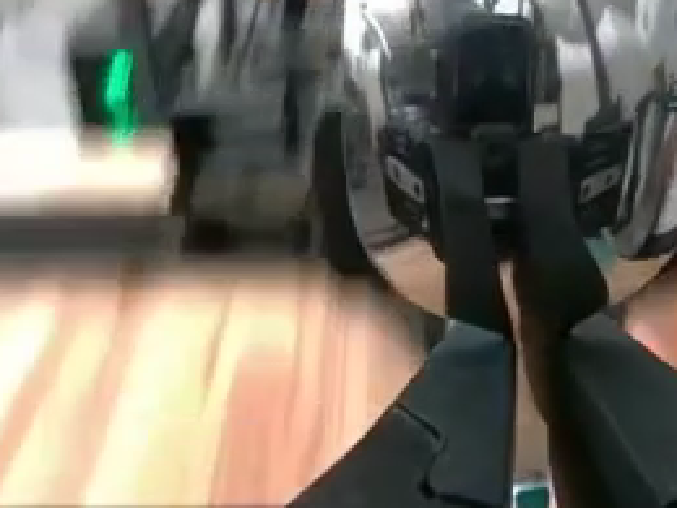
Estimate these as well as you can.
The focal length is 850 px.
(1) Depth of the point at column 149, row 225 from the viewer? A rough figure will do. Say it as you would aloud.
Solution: Sixty-three centimetres.
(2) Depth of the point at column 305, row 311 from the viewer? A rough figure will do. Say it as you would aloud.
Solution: Fifty-six centimetres.
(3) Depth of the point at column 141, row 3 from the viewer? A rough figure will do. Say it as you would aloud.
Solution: One hundred sixty-five centimetres.
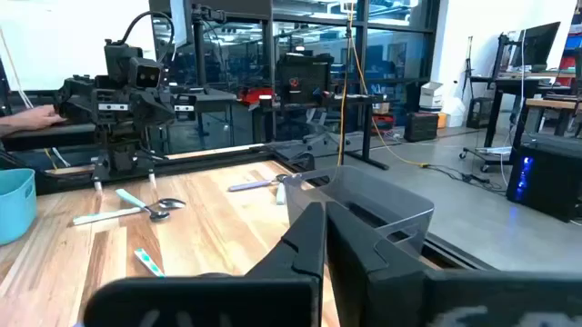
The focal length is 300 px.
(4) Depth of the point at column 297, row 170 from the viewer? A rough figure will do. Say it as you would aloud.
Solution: Seventy-two centimetres.
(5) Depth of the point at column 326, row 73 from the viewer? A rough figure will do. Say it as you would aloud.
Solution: Two hundred fifty-one centimetres.
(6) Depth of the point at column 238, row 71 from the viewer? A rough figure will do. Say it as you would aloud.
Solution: Three hundred fifty-seven centimetres.
